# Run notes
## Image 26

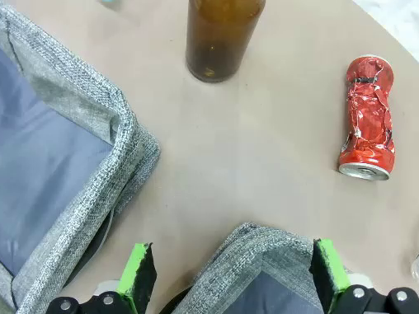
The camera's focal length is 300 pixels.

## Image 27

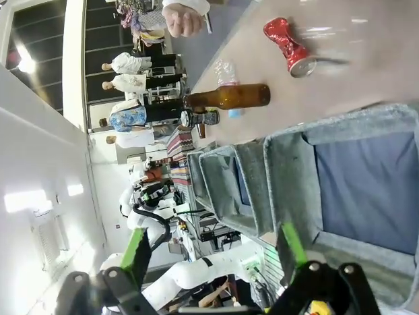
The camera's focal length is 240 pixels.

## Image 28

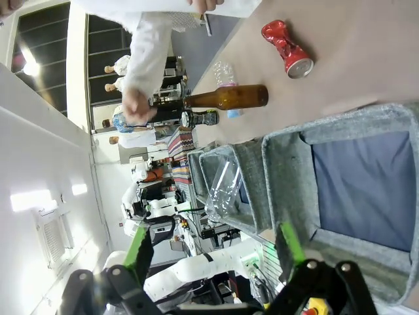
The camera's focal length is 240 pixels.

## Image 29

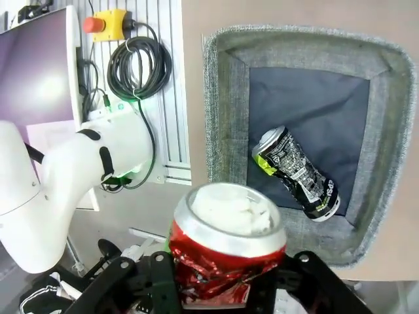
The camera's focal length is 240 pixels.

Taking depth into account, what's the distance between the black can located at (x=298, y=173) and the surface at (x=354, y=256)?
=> 5.9 inches
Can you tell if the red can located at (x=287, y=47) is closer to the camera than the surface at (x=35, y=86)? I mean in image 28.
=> yep
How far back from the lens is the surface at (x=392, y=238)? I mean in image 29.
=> 11.8 inches
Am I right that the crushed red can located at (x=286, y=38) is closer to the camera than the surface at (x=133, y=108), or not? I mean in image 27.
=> yep
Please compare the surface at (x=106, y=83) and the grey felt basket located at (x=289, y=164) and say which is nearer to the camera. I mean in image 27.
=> the grey felt basket located at (x=289, y=164)
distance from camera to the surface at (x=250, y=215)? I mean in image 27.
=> 27.5 inches
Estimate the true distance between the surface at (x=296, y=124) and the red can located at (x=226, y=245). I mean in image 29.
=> 9.7 inches
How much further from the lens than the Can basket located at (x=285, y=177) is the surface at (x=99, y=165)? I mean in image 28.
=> 221.3 inches
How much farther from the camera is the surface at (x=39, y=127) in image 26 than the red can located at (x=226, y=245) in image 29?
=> 6.4 inches
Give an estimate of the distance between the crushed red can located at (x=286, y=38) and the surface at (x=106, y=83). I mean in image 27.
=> 184.8 inches
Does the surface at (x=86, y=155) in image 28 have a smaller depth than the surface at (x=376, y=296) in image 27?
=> nope
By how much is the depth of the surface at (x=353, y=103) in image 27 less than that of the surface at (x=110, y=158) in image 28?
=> 230.7 inches
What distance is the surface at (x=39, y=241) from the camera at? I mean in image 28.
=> 83.8 inches
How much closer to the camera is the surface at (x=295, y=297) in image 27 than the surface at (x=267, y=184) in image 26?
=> 7.5 inches
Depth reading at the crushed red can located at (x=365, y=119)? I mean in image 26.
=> 10.0 inches
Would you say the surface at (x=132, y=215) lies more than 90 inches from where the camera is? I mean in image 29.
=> nope
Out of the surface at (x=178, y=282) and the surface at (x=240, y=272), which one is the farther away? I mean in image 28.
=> the surface at (x=240, y=272)
